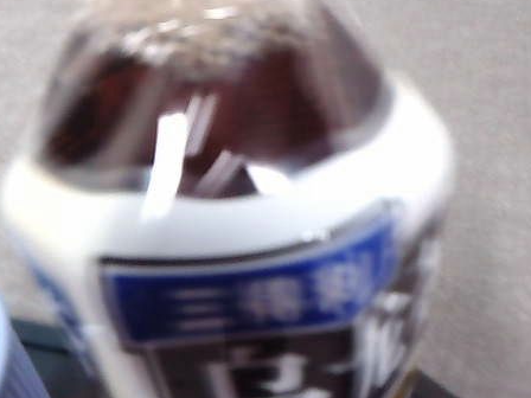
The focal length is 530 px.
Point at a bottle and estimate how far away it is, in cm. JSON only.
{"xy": [225, 191], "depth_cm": 8.4}
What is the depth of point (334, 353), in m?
0.06
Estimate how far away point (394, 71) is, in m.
0.38
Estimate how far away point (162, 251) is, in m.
0.07
